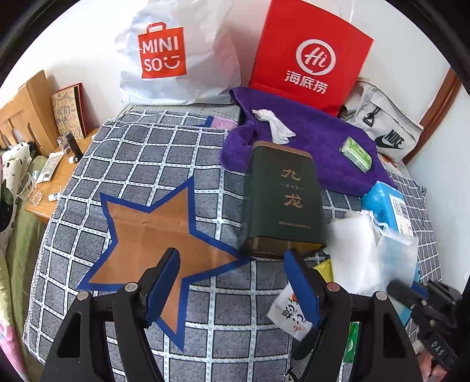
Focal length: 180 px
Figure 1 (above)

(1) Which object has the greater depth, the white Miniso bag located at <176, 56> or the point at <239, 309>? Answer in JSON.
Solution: {"value": "white Miniso bag located at <176, 56>"}
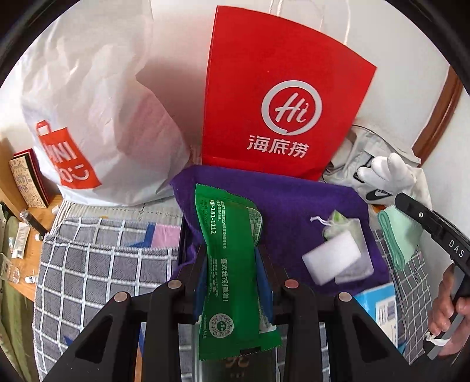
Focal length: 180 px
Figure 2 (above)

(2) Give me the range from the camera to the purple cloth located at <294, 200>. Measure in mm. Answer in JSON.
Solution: {"value_mm": 307}
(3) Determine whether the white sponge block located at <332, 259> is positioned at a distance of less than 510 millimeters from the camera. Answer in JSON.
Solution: {"value": true}
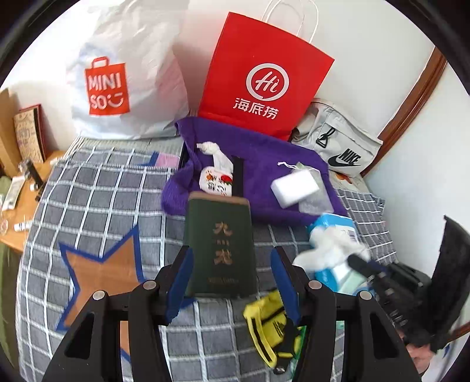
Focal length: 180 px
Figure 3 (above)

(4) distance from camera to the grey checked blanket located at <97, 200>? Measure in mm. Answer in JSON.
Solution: {"value_mm": 220}
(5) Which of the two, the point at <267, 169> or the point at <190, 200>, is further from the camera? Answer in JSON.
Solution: {"value": "point at <267, 169>"}
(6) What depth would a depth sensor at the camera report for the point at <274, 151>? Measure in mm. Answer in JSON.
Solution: {"value_mm": 405}
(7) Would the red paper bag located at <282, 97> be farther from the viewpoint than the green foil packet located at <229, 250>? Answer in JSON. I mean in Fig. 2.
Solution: {"value": true}
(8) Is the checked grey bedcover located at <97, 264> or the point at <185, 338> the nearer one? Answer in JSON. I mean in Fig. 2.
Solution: {"value": "point at <185, 338>"}
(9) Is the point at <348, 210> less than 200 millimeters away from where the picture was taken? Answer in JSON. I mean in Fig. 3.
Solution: {"value": false}
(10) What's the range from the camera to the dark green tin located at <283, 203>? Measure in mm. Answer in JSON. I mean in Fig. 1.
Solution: {"value_mm": 161}
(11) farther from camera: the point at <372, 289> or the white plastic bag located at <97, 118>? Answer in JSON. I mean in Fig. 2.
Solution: {"value": "point at <372, 289>"}
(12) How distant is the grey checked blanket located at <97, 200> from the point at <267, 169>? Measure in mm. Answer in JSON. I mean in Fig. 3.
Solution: {"value_mm": 322}
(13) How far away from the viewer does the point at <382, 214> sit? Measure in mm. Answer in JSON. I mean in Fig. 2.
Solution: {"value_mm": 355}
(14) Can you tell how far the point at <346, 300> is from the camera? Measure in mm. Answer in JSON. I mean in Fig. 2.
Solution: {"value_mm": 61}
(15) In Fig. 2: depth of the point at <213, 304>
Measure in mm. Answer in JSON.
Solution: {"value_mm": 95}
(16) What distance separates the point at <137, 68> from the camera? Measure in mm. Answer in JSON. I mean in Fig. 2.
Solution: {"value_mm": 116}
